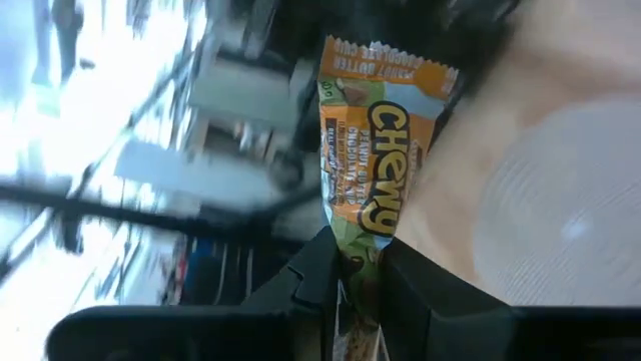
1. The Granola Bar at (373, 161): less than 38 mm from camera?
no
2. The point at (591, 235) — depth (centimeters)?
23.2 cm
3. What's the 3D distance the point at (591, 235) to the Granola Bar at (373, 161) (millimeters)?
237 mm
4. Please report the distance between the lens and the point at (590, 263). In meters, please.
0.228 m
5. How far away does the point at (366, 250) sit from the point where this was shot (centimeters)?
8.4 cm
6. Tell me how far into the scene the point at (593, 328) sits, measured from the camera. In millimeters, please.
35 mm
